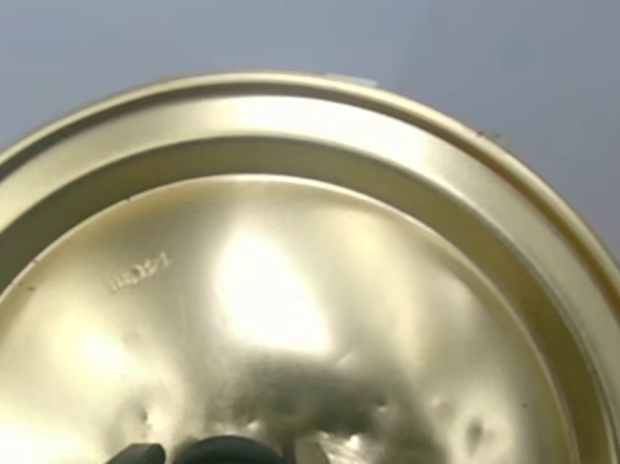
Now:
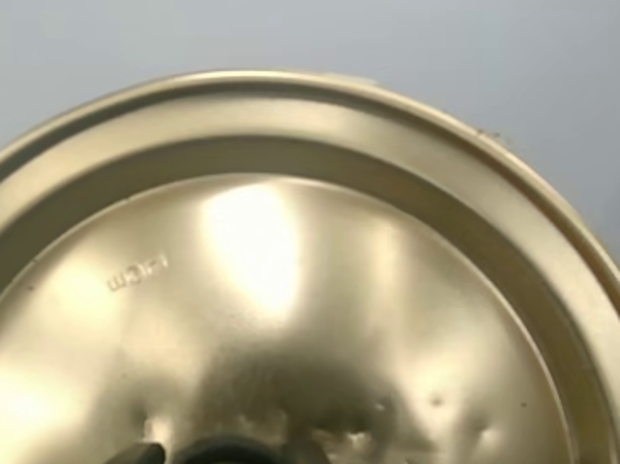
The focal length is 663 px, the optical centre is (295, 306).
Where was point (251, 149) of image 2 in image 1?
moved
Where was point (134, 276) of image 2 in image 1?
moved
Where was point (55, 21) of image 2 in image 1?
out of view
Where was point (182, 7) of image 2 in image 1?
out of view
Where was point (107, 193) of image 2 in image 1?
moved
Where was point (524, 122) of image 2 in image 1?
out of view
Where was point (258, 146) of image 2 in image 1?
moved
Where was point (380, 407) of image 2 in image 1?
moved
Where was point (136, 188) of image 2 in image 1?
moved
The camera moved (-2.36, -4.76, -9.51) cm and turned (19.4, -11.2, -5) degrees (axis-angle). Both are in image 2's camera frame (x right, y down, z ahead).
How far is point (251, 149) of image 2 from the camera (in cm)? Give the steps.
In image 1: it moved, so can't triangulate
Depth by eye ≈ 13.6 cm
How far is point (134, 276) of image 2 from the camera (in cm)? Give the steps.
In image 1: it moved, so can't triangulate
Depth by eye ≈ 14.1 cm
